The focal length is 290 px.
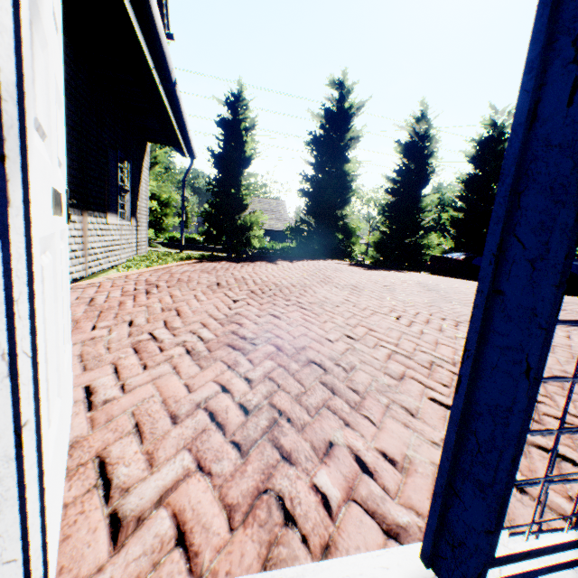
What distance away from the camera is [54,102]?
99cm

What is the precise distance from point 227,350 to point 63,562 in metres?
1.78

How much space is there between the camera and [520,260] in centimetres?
73

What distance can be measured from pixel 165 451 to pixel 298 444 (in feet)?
2.28

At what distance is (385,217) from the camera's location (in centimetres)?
1872

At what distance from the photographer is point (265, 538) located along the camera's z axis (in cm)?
110

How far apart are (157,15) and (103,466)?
14.3 ft

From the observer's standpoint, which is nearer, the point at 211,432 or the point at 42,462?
the point at 42,462

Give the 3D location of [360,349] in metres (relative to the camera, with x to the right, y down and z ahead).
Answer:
(0.75, 0.64, 3.03)

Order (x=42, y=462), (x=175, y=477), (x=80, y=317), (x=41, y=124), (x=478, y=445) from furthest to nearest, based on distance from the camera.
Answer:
(x=80, y=317), (x=175, y=477), (x=478, y=445), (x=41, y=124), (x=42, y=462)

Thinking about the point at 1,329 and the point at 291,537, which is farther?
the point at 291,537

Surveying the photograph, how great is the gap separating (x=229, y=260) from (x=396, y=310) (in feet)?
19.3

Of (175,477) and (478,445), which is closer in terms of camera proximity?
(478,445)

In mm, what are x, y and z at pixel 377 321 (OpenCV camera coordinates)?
(1266, 469, 4113)

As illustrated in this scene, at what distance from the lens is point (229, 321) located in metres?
3.53

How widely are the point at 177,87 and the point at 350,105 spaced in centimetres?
1361

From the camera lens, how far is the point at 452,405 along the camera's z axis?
878 mm

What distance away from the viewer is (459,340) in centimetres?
361

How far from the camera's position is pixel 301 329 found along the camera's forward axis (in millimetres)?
3514

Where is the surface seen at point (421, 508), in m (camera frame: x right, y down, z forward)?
(0.59, 0.98, 1.29)

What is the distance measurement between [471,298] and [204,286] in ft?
18.4

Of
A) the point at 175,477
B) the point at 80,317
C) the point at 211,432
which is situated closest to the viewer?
the point at 175,477

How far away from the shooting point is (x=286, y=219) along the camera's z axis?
39031 millimetres
